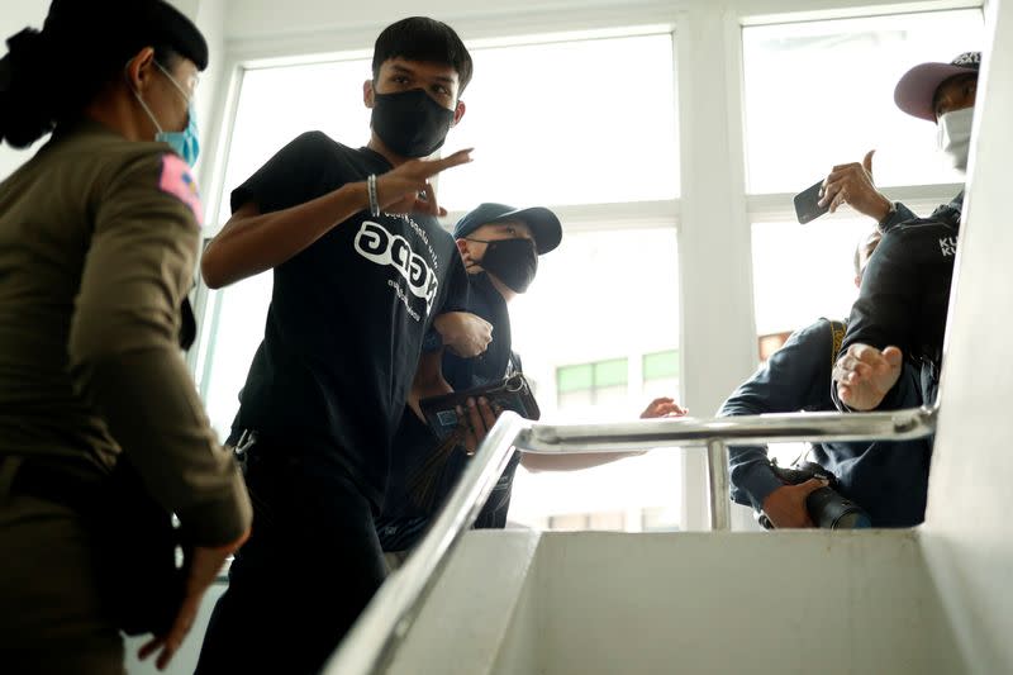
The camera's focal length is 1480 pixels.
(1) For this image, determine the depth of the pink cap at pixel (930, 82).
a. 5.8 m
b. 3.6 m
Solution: b.
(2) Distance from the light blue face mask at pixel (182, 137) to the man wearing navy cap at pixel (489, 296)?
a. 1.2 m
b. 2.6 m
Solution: a.
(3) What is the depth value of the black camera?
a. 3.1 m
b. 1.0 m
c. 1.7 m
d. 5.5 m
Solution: a.
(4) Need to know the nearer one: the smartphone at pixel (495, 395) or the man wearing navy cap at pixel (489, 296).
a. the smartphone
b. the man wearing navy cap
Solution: a.
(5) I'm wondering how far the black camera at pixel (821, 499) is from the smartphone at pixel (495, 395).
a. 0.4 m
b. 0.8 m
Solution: b.
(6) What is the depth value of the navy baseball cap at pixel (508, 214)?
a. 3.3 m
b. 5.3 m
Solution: a.
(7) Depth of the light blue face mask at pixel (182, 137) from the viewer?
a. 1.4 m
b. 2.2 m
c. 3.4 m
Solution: b.
